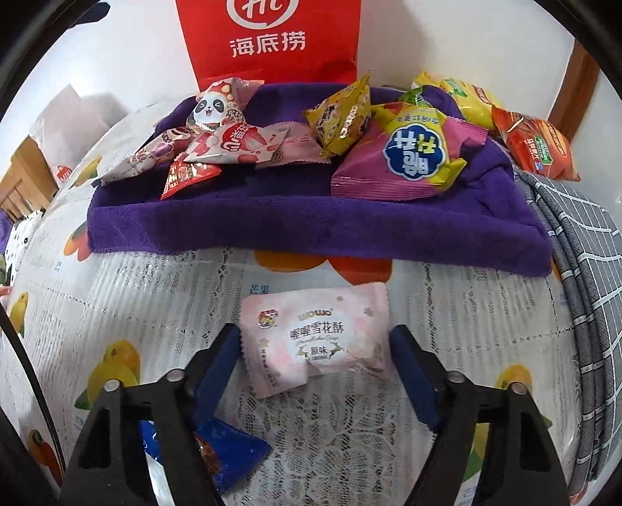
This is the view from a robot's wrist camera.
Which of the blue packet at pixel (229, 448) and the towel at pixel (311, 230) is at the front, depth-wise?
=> The blue packet.
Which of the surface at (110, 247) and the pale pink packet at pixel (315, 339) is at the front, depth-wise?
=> The pale pink packet at pixel (315, 339).
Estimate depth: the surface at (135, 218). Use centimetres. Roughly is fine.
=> Approximately 12 cm.
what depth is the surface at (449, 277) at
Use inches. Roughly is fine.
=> Approximately 5 in.
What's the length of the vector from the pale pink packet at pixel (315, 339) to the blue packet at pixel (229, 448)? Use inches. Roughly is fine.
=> Approximately 3 in.
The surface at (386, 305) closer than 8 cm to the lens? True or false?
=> False.
